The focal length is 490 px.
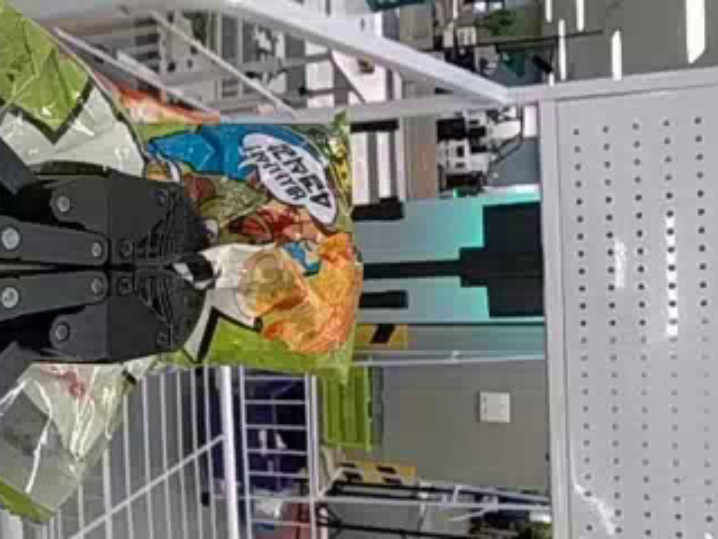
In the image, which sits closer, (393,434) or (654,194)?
(654,194)

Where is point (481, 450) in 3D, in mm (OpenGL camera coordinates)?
(528, -778, -2076)

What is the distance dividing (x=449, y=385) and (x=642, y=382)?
170.9 cm

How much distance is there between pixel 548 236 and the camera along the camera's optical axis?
0.45 metres

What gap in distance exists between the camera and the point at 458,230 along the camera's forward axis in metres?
1.93

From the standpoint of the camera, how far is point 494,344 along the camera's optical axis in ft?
6.81

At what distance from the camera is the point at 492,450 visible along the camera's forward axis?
81.19 inches

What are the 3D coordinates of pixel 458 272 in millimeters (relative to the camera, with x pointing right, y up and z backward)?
(277, -9, -1340)

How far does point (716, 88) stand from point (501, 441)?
1891 mm

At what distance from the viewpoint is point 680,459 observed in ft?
1.40

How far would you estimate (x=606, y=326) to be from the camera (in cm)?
44.0

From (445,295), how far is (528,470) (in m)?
0.82

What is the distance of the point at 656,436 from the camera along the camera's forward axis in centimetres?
43.1

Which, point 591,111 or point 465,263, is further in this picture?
point 465,263

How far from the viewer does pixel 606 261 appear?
0.44 m

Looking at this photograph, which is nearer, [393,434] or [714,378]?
[714,378]

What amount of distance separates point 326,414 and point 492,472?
77.1cm
